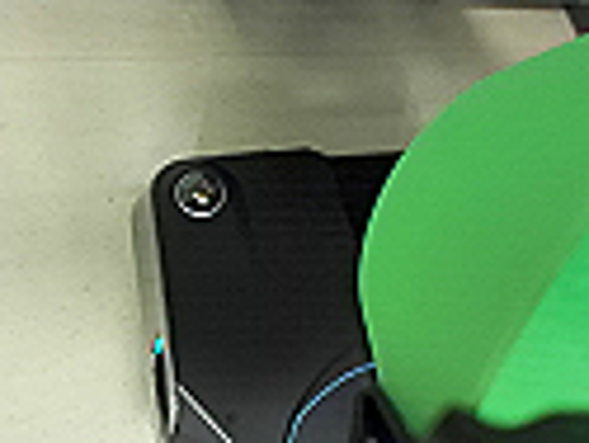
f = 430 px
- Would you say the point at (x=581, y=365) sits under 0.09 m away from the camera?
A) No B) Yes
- A
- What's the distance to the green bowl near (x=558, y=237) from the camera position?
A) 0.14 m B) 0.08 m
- B
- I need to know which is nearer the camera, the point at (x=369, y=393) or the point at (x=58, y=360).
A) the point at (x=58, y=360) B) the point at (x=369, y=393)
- B
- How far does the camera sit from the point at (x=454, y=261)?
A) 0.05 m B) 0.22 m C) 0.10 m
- C
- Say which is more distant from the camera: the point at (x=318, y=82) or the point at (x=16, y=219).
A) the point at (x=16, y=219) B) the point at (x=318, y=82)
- B
